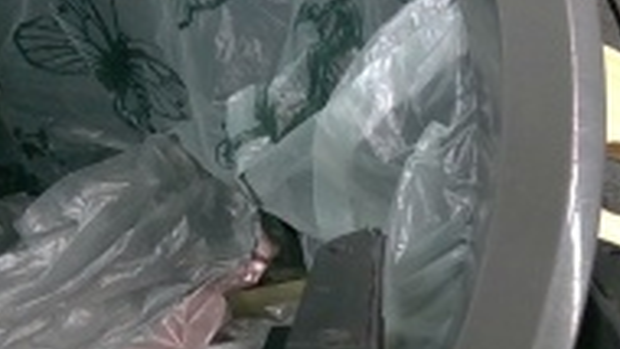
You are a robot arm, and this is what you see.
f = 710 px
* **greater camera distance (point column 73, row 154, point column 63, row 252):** point column 73, row 154
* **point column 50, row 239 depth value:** 236 millimeters
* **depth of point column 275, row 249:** 262 millimeters
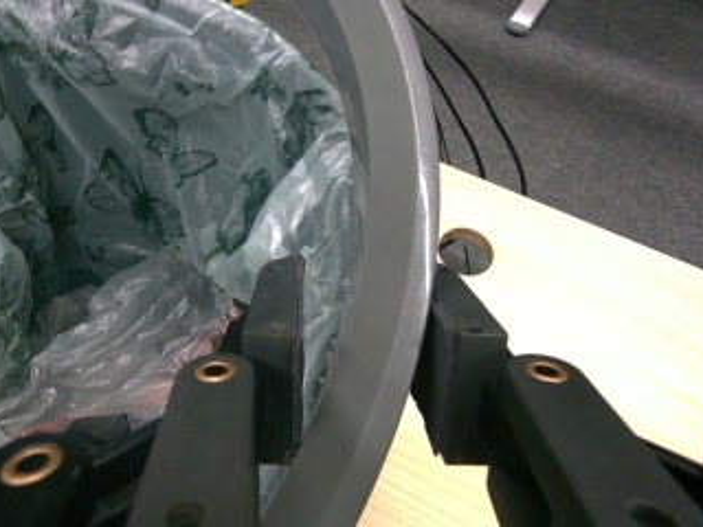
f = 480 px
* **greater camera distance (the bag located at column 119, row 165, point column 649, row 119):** point column 649, row 119
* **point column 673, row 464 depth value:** 66 millimeters
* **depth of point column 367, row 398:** 80 millimeters
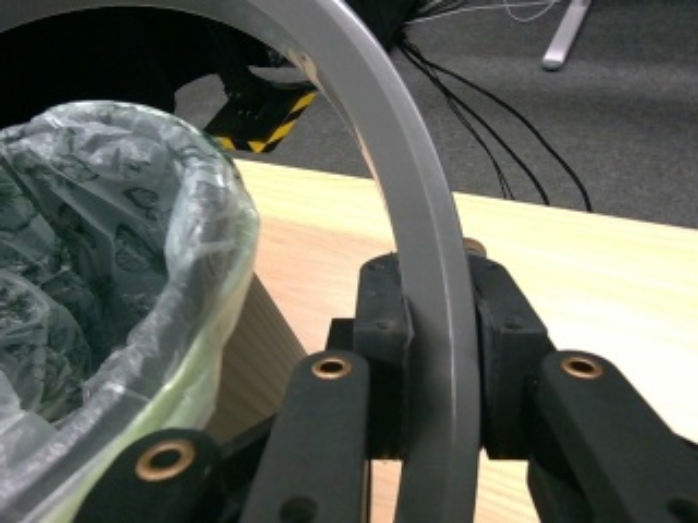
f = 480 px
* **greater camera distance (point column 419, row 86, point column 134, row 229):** point column 419, row 86
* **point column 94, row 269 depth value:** 382 millimeters
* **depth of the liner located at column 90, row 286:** 374 millimeters
